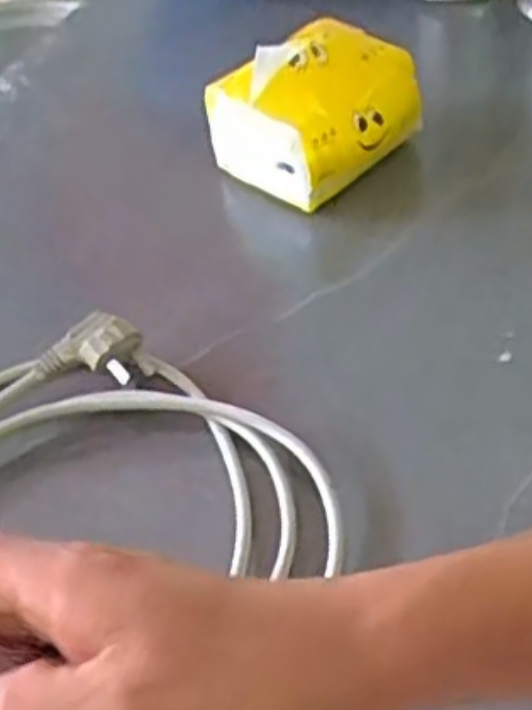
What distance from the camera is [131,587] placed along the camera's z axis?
0.266 meters

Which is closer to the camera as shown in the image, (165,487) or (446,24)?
(165,487)

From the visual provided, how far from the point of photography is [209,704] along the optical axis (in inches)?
9.94

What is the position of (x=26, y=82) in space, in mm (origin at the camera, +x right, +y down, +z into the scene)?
(-188, -214, 785)

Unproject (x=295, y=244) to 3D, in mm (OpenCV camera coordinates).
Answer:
(19, -68, 601)

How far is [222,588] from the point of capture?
26.9 centimetres

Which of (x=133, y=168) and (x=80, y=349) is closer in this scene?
(x=80, y=349)

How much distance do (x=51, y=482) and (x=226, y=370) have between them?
4.22 inches

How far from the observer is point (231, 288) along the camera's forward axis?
572mm

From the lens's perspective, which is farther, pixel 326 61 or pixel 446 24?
pixel 446 24

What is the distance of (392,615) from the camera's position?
0.893 feet

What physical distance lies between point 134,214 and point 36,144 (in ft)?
0.303

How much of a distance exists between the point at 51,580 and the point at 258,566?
180mm

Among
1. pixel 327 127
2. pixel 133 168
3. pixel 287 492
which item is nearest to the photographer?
pixel 287 492

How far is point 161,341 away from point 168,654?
1.008 ft

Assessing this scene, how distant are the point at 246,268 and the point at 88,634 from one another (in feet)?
1.167

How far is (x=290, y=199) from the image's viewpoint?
23.95 inches

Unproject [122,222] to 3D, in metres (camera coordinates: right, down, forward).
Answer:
(-0.092, -0.085, 0.636)

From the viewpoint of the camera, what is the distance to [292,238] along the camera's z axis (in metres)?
0.610

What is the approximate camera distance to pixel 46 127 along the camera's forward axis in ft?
2.298

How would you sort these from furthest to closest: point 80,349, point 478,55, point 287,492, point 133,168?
point 478,55 > point 133,168 > point 80,349 > point 287,492

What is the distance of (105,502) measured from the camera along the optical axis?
1.574 ft

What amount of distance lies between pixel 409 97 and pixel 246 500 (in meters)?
0.311
